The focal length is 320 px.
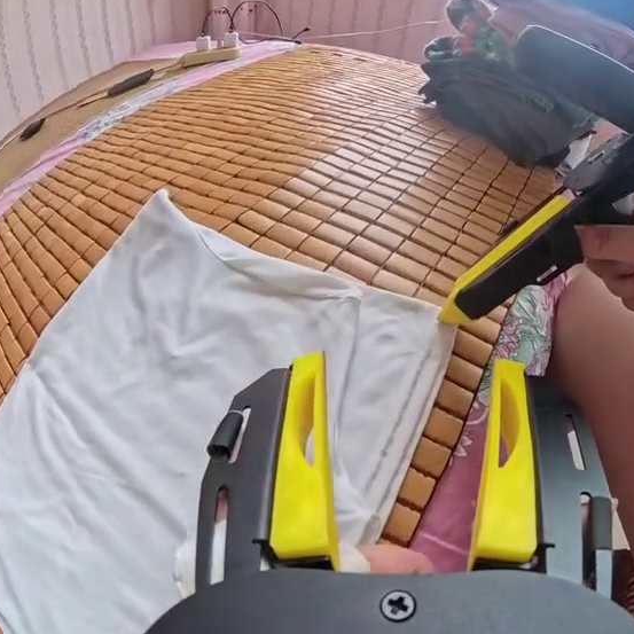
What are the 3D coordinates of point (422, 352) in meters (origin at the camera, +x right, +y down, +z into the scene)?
(0.078, 0.026, 0.232)

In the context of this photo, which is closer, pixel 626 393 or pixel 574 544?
pixel 574 544

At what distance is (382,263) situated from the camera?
11.38 inches

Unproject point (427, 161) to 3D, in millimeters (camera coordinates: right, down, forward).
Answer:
(136, -215, 395)

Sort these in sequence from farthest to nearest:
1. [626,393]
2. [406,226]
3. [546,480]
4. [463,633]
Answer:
[406,226], [626,393], [546,480], [463,633]

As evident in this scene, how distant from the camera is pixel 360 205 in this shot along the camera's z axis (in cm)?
33.8

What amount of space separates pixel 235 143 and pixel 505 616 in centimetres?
54.0

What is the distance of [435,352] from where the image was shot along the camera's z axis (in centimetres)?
23.1

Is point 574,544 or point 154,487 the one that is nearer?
point 574,544

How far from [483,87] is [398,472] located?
567 mm

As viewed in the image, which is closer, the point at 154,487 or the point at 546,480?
the point at 546,480

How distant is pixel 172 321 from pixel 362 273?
166 millimetres

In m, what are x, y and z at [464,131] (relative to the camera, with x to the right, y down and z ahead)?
(0.223, -0.320, 0.455)

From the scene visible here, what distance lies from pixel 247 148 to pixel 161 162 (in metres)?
0.13

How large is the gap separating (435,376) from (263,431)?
0.17 meters

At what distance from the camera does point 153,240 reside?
0.30m

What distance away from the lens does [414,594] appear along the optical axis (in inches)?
1.56

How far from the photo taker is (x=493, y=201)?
342mm

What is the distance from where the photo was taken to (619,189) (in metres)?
0.10

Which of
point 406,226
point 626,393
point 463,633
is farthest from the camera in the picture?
point 406,226

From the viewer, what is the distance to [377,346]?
237mm

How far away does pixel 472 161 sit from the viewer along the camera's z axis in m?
0.40

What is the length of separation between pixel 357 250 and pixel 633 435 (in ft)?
0.97
